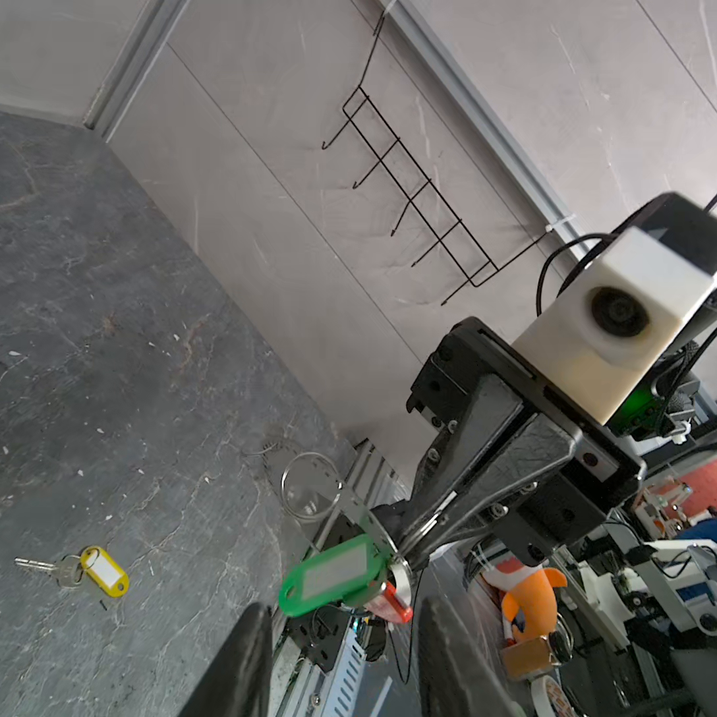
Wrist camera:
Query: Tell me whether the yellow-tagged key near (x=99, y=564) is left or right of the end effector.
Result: Easy: left.
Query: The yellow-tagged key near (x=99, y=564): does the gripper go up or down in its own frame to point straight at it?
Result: It's down.
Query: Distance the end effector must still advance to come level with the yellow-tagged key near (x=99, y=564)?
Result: 212 mm along the approach axis.
